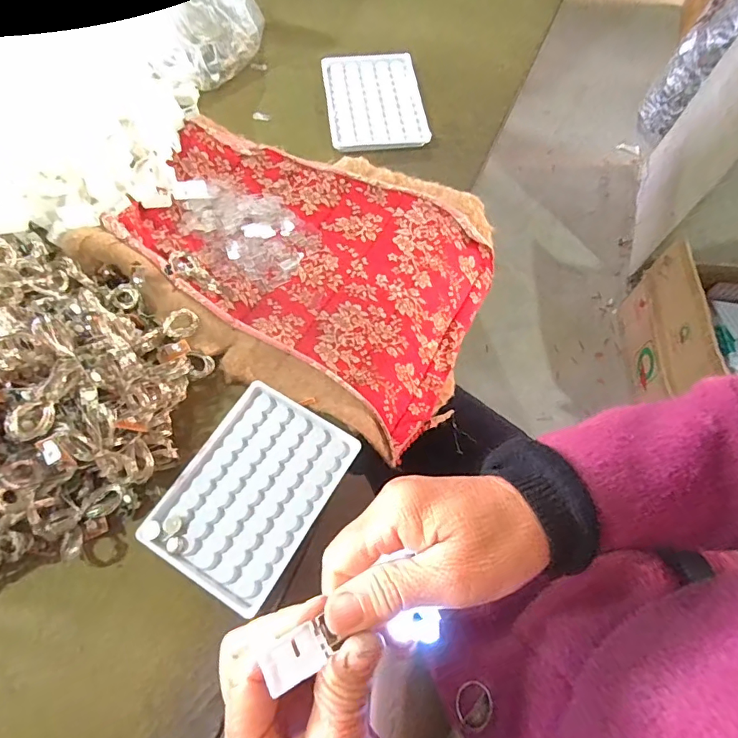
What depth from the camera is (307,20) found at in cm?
55.8

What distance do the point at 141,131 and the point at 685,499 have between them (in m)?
0.49

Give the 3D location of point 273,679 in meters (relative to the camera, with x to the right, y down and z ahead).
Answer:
(-0.041, 0.133, 0.206)

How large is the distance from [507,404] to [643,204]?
2.332ft

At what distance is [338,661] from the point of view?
0.21m

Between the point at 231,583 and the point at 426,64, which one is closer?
the point at 231,583

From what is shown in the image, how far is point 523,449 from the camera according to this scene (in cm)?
25.5

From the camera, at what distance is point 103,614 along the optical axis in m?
0.29

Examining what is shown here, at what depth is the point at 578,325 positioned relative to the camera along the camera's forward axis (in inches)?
47.35

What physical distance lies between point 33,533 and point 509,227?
4.238 feet

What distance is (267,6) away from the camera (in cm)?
57.3

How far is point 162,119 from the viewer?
43.7cm

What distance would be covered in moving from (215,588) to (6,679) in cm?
12.2

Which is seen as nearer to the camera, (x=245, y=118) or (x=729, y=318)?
(x=245, y=118)

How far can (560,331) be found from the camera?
1198 mm

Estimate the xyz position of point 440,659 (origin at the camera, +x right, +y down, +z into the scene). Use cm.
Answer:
(5.9, 23.8, 39.5)

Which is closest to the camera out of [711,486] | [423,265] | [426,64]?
[711,486]

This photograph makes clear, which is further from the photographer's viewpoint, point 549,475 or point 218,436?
point 218,436

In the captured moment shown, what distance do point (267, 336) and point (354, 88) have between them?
0.30m

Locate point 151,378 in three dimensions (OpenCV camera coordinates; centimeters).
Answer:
(-14.6, 0.6, 32.3)

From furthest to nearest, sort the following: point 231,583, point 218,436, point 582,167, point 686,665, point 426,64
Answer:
point 582,167 > point 426,64 > point 218,436 > point 231,583 > point 686,665

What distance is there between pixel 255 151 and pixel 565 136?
4.499 ft

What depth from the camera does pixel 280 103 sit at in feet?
1.64
